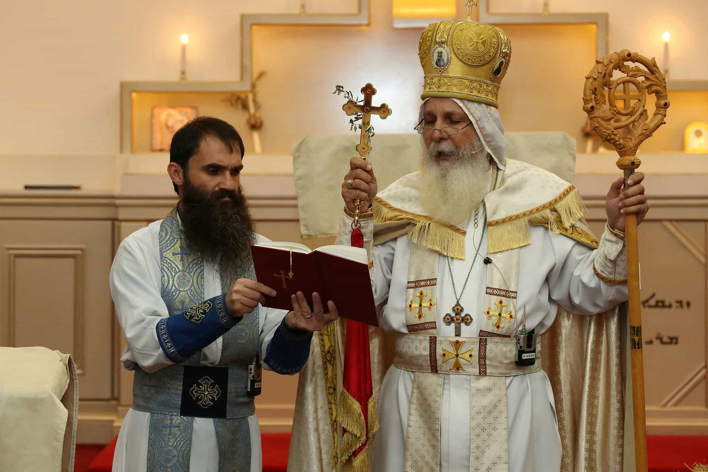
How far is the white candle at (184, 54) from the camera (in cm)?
610.9
